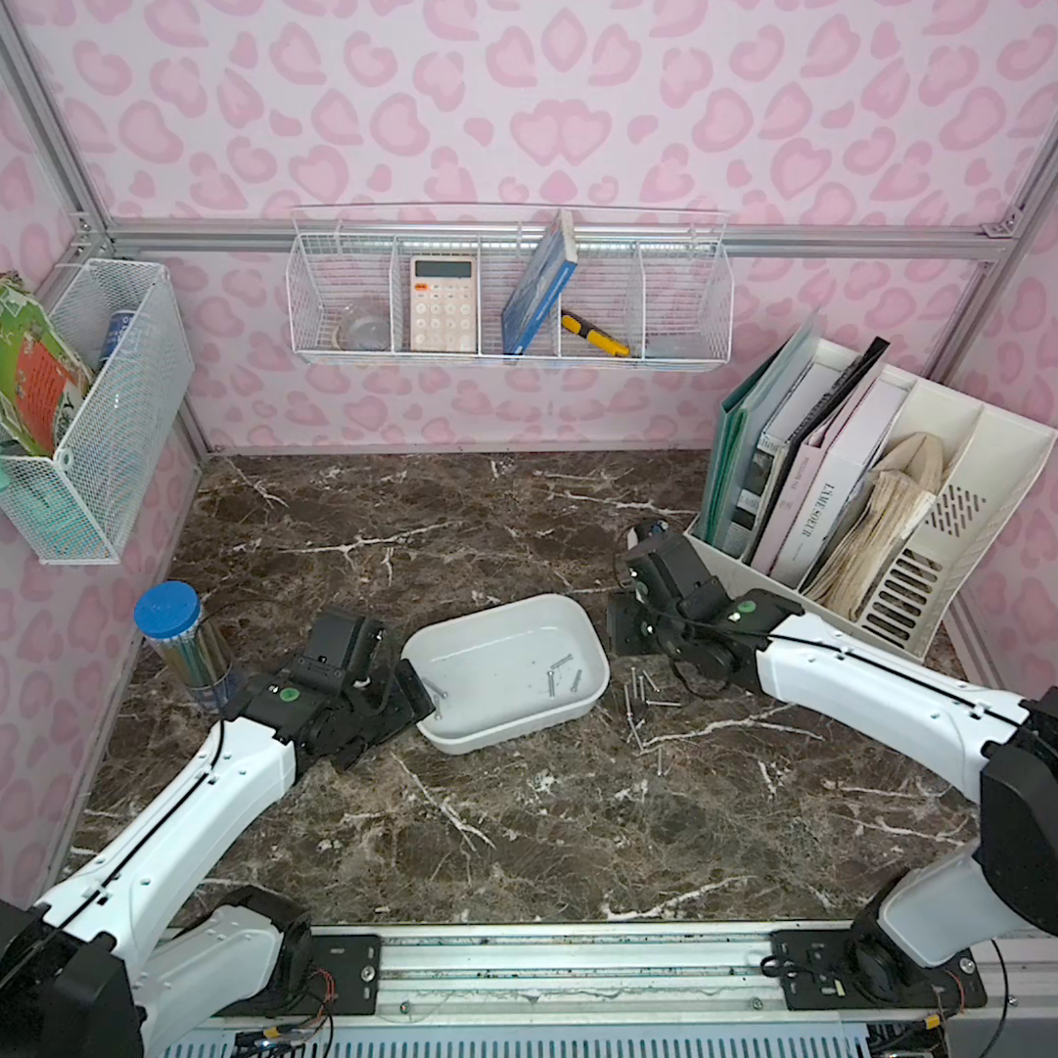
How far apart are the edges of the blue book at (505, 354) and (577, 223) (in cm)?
19.2
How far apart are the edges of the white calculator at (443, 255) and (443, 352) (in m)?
0.13
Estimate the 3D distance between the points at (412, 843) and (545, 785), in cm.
16.7
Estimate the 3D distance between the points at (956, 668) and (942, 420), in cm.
33.1
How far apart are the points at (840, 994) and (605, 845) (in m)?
0.27
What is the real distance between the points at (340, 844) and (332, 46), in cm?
90.3
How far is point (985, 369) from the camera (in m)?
1.07
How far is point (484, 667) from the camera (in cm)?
98.4
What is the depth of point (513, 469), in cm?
121.1
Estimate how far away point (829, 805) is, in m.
0.86
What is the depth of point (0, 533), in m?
0.79
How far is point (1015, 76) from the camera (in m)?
0.84
